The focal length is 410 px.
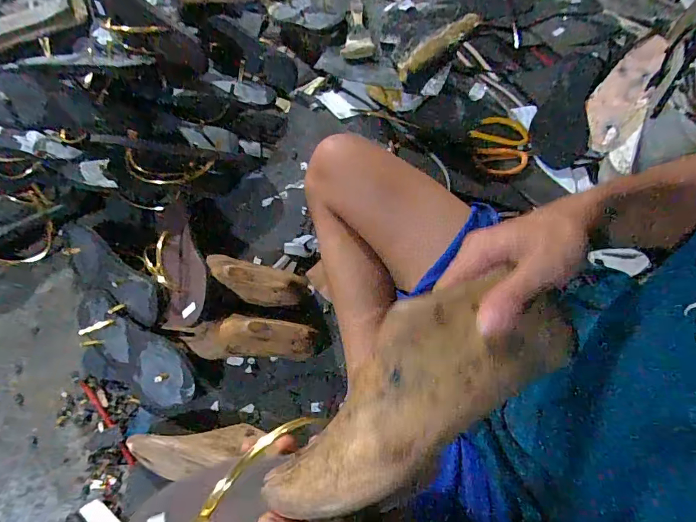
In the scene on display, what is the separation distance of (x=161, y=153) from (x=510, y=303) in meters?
0.616

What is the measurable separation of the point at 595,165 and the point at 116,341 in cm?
82.2

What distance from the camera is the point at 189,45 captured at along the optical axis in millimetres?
726

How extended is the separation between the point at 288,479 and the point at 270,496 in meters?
0.015

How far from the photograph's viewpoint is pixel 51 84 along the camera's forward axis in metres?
0.618

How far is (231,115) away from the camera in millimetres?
738

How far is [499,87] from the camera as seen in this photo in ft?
2.554

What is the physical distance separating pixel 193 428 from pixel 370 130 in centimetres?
56.4

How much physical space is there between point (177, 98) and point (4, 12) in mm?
508

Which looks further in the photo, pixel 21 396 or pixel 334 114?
pixel 334 114

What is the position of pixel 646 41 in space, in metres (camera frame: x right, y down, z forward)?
(0.559, -0.410, 0.776)

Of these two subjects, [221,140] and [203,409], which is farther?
[221,140]

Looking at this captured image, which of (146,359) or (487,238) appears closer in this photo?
(487,238)

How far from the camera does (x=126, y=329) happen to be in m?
0.607

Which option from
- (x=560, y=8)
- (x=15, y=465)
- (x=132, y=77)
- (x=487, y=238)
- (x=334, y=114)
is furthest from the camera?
(x=560, y=8)

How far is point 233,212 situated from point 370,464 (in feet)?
1.769

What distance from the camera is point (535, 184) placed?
720 mm

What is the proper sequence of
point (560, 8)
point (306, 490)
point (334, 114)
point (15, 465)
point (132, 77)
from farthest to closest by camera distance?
point (560, 8) → point (334, 114) → point (132, 77) → point (15, 465) → point (306, 490)

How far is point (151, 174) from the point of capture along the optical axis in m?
0.677

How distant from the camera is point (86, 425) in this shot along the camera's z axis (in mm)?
608

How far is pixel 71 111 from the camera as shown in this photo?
620 mm

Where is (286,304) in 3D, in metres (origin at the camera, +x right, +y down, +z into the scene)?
(-0.092, 0.065, 0.618)

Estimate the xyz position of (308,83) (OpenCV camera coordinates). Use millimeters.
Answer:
(-75, -340, 796)
